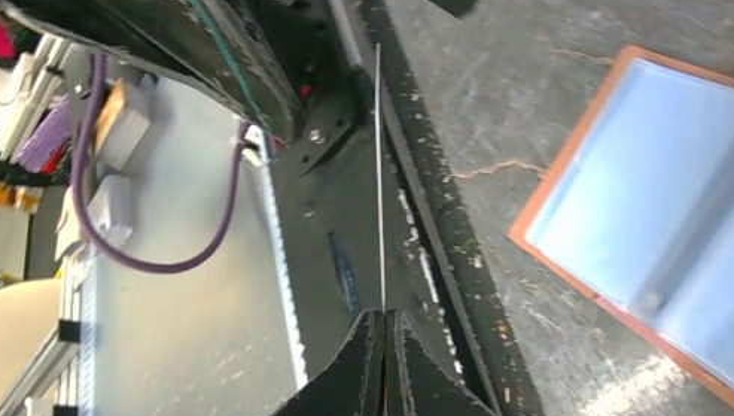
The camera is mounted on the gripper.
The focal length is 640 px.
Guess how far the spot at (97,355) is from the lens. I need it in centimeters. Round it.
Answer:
70 centimetres
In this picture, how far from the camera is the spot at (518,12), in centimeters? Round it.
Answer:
36 centimetres
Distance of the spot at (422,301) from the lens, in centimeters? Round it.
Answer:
35 centimetres
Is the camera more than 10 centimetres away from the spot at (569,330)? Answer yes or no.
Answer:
Yes
